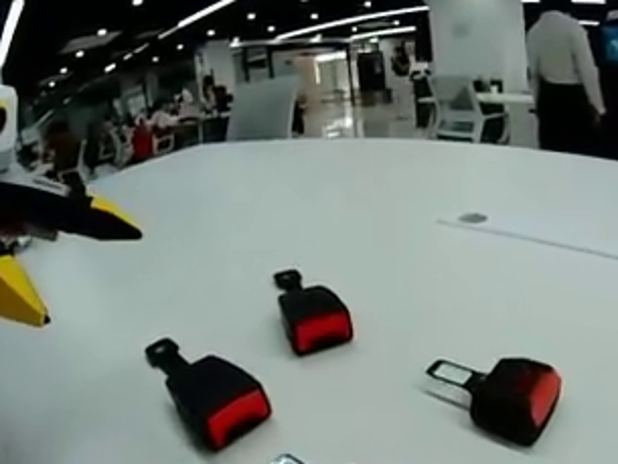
[request] Tell me the distance between the camera and the spot at (426, 408). Tell me briefly.
[reply] Depth: 25.8 cm.
[request] From where this photo was taken, how far away is the spot at (398, 452)? Tell me briefly.
[reply] Around 22.7 cm.
[request] Which is further off, the spot at (128, 94) or the spot at (462, 390)? Tell me briefly.
[reply] The spot at (128, 94), I'd say.
[request] Which is farther from the spot the photo was taken from, the spot at (69, 361) or the spot at (191, 63)? Tell me briefly.
[reply] The spot at (191, 63), I'd say.
[request] What's the camera's distance to the spot at (159, 67)? Answer in a sentence.
[reply] It's 665.5 cm away.
[request] Please determine how far apart the spot at (462, 390) and the spot at (159, 67) are. Answer in a sentence.
[reply] My estimate is 753.5 cm.
[request] I want to know how far the spot at (128, 94) is from the spot at (191, 63). Tell me briefly.
[reply] Close to 115.3 cm.
